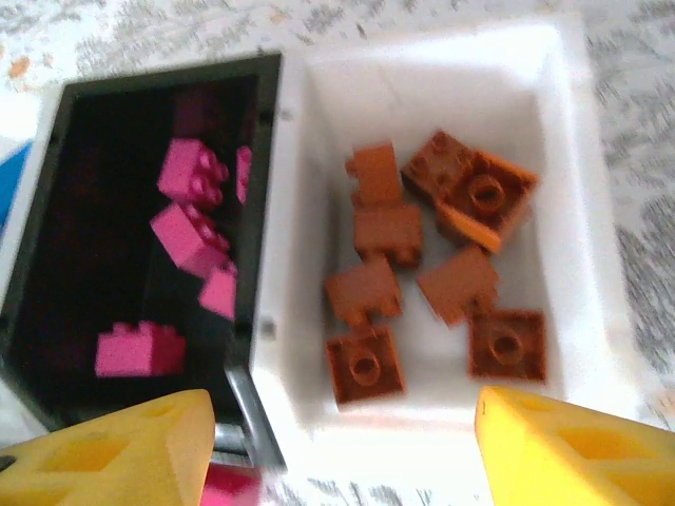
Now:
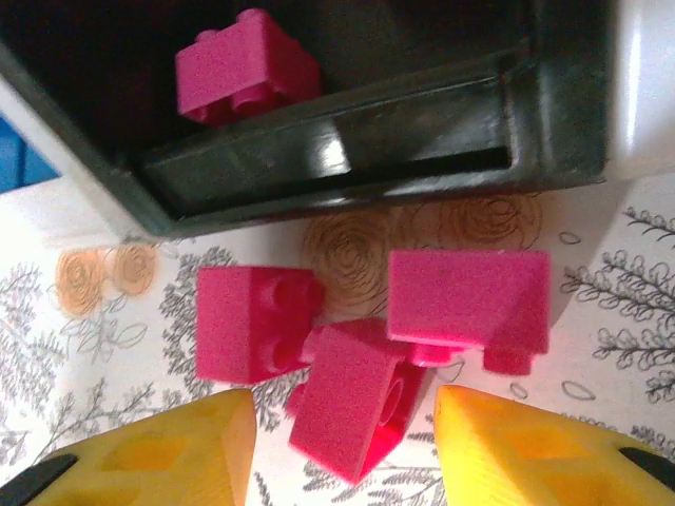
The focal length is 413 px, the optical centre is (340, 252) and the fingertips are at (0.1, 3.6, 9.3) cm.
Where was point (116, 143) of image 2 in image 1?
[56, 394]
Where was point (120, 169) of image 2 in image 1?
[56, 423]
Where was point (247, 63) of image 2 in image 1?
[140, 358]
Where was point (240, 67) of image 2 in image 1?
[135, 359]
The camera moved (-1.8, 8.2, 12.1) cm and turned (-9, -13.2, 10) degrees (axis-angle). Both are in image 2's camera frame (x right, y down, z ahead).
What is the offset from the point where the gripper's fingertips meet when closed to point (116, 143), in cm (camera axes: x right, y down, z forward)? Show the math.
Match in image 1: (56, 394)
Lens distortion: small
Without the rotation = (56, 394) rotated by (9, 13.2, -10) degrees = (206, 346)
Disparity in y = 346 - 143 = 203 px
Pixels from centre = 346 - 252 = 94 px
Depth = (focal length * move down - pixels from centre * move ahead) / disparity = (413 * 8.2 - 94 * 12.1) / 203 = (3386.6 - 1137.4) / 203 = 2249.2 / 203 = 11.1 cm
Right of the camera = (x - centre x) * depth / focal length = (116 - 340) * 11.1 / 413 = -6.0 cm
Down from the camera = (y - centre y) * depth / focal length = (143 - 252) * 11.1 / 413 = -2.9 cm
Offset = (right, down, depth) - fingertips = (-6.0, -2.9, 11.1) - (0.1, 3.6, 9.3) = (-6.1, -6.5, 1.8) cm
Between the fingers? no
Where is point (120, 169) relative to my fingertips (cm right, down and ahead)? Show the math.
Match in image 1: (56, 423)
Lens distortion: small
Without the rotation = (56, 423) rotated by (9, 13.2, -10) degrees = (211, 369)
Disparity in y = 369 - 169 = 200 px
Pixels from centre = 369 - 252 = 117 px
Depth = (focal length * move down - pixels from centre * move ahead) / disparity = (413 * 8.2 - 117 * 12.1) / 200 = (3386.6 - 1415.7) / 200 = 1970.9 / 200 = 9.9 cm
Right of the camera = (x - centre x) * depth / focal length = (120 - 340) * 9.9 / 413 = -5.3 cm
Down from the camera = (y - centre y) * depth / focal length = (169 - 252) * 9.9 / 413 = -2.0 cm
Offset = (right, down, depth) - fingertips = (-5.3, -2.0, 9.9) - (0.1, 3.6, 9.3) = (-5.4, -5.6, 0.6) cm
Between the fingers? no
